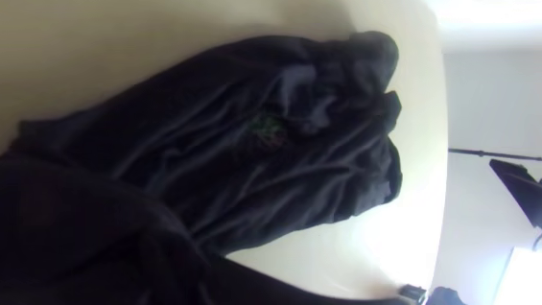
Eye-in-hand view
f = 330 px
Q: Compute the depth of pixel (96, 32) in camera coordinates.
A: 20.9 centimeters
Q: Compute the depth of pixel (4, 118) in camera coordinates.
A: 16.6 centimeters
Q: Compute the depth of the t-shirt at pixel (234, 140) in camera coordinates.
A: 29.0 centimeters
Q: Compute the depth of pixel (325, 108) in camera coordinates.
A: 35.9 centimeters
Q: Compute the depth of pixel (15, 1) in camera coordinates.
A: 16.3 centimeters
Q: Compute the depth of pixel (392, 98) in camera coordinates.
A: 43.6 centimeters
